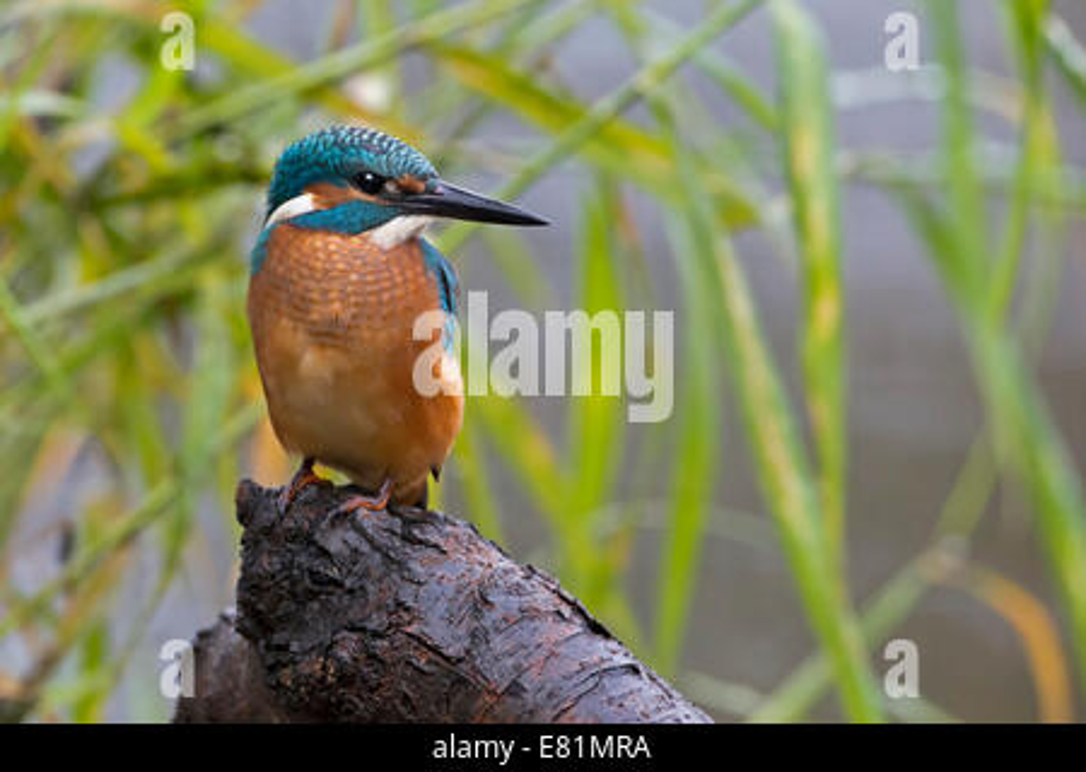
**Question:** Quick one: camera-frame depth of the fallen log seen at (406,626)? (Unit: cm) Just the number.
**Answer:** 54.1

